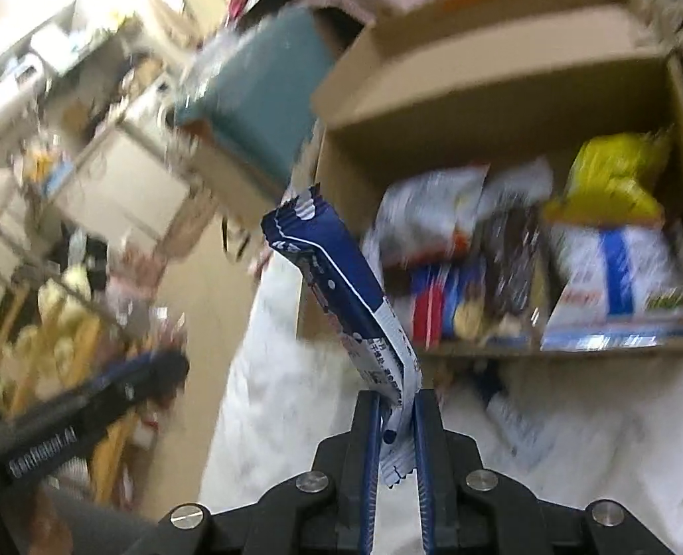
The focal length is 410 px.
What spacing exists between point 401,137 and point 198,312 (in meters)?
1.56

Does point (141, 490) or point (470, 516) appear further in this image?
point (141, 490)

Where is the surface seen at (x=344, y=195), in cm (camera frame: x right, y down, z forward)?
(0.2, -7.2, 35.4)

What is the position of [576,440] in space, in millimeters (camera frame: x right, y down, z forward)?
(150, 105, 217)

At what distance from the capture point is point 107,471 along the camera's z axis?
123.3cm

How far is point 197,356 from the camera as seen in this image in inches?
59.40

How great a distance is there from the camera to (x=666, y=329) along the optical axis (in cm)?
18.6

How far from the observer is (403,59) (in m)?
0.39

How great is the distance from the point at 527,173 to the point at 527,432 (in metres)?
0.20

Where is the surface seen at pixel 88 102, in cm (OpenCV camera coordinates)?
(-201.1, -136.2, 252.9)

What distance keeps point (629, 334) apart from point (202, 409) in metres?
1.36

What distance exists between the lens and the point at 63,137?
237.5cm

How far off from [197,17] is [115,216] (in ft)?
5.79

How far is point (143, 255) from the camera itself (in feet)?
7.47

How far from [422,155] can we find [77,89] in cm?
331.2

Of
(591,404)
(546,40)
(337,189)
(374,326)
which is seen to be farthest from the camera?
(337,189)

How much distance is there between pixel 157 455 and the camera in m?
1.33

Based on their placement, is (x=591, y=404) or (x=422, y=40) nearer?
(x=591, y=404)

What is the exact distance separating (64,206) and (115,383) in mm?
2494

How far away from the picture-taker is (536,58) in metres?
0.24

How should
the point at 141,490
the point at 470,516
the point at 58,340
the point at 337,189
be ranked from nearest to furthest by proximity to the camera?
the point at 470,516, the point at 337,189, the point at 141,490, the point at 58,340

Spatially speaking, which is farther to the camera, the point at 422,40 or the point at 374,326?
the point at 422,40

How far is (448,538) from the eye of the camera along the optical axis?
60 mm
